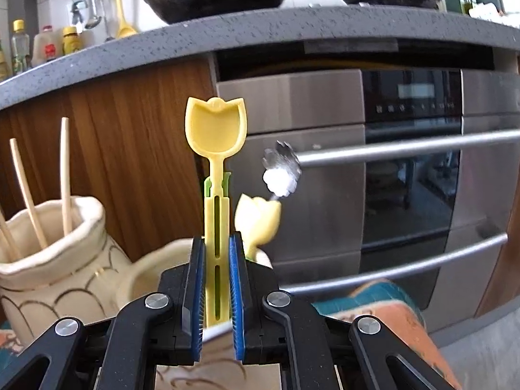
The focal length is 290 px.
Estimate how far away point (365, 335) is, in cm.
6.1
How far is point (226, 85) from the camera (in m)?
0.38
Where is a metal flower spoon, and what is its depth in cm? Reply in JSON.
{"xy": [283, 169], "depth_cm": 15.2}
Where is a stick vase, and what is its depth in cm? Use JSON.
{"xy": [61, 262], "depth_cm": 11.7}
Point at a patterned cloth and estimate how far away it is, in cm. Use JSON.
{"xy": [385, 305], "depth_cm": 22.1}
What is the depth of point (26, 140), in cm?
42.8
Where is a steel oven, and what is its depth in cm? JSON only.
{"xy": [409, 167], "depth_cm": 38.7}
